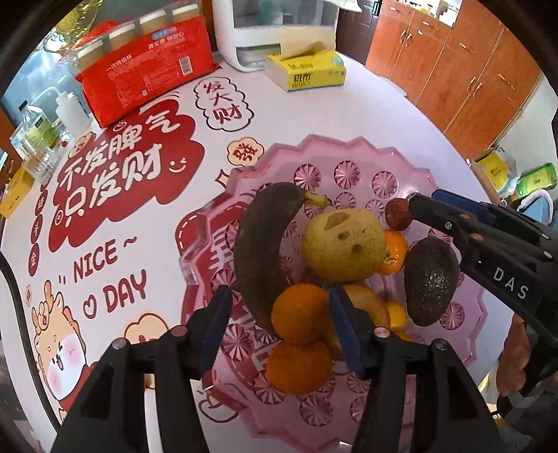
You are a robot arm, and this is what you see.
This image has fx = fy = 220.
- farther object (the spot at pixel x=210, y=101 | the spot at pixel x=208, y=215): The spot at pixel x=210, y=101
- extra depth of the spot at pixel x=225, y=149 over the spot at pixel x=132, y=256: 60 mm
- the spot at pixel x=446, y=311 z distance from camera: 155 mm
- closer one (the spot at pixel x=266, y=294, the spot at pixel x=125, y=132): The spot at pixel x=266, y=294
